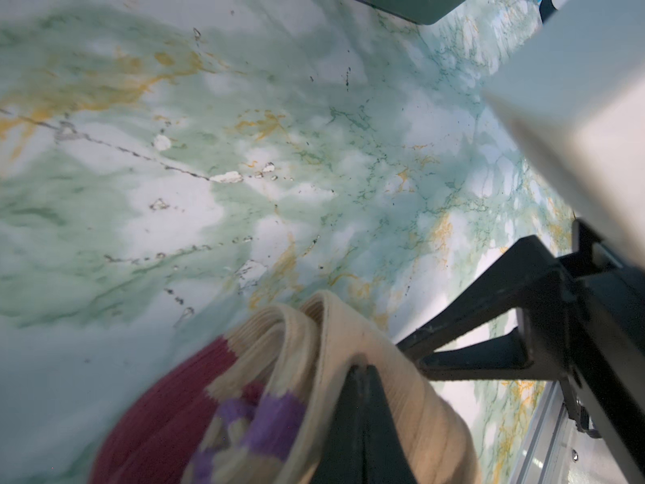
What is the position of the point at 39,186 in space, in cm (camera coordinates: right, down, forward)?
(-7.5, -1.4, 8.3)

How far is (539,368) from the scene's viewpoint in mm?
109

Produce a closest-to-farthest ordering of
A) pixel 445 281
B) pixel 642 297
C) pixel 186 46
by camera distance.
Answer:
pixel 642 297 < pixel 186 46 < pixel 445 281

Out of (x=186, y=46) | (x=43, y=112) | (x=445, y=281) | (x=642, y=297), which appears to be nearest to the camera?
(x=642, y=297)

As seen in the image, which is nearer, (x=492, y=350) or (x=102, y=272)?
(x=102, y=272)

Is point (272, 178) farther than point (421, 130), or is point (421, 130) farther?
point (421, 130)

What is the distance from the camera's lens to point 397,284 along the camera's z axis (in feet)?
0.498

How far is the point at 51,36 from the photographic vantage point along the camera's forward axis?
8.7 centimetres

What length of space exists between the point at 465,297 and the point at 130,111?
5.27 inches

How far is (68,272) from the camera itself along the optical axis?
0.085 meters

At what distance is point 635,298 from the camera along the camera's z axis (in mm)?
63

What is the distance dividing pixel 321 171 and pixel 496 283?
3.50 inches

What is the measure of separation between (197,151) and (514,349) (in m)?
0.154

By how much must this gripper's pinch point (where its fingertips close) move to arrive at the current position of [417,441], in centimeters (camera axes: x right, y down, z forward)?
(2.0, 1.9, -0.3)

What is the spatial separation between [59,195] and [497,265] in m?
0.144

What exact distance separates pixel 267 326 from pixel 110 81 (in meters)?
0.089

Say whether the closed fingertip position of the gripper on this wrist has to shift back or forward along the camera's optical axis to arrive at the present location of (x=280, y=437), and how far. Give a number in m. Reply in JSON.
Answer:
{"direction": "back", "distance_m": 0.024}

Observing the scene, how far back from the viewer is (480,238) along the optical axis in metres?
0.208

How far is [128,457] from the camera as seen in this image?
82 mm

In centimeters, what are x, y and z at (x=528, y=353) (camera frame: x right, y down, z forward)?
(8.8, 4.5, 10.7)

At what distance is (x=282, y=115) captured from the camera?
12.4cm

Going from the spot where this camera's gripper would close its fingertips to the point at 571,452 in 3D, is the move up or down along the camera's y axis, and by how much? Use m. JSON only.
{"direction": "down", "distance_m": 0.157}

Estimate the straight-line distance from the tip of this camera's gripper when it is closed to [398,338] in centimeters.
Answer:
6.0

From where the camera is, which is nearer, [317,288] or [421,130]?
[317,288]

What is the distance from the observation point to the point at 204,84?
0.107 m

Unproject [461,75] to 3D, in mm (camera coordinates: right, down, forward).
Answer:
(126, -142, 223)

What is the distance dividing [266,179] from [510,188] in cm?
25.8
